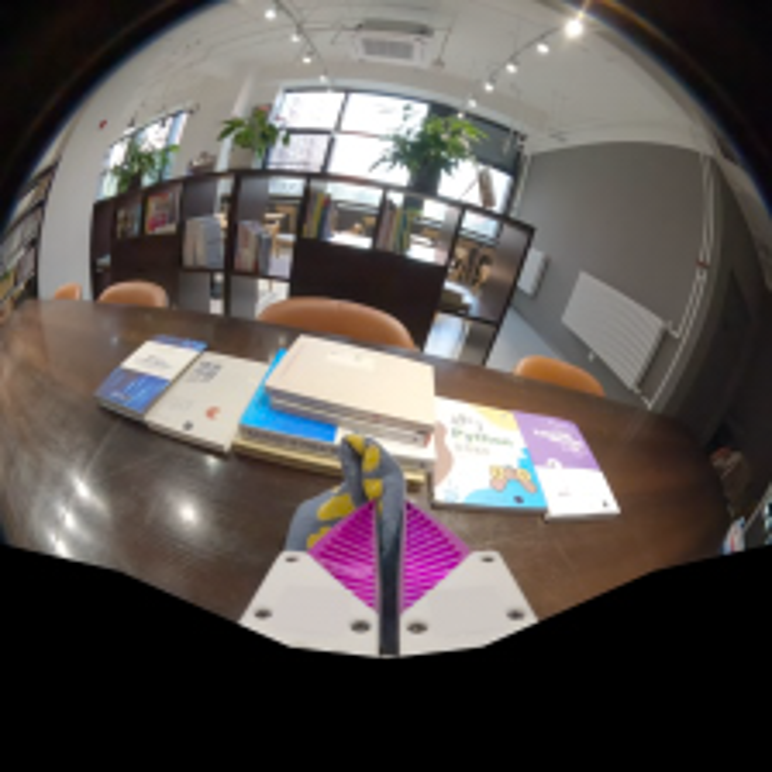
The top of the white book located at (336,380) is 90 millimetres above the work surface.
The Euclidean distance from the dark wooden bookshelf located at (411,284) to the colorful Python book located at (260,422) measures 1180 millimetres.
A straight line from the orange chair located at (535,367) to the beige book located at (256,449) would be 775 millimetres long.
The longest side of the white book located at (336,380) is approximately 216 millimetres.
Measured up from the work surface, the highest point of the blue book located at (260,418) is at 54 millimetres.
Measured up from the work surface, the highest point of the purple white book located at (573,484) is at 18 millimetres.
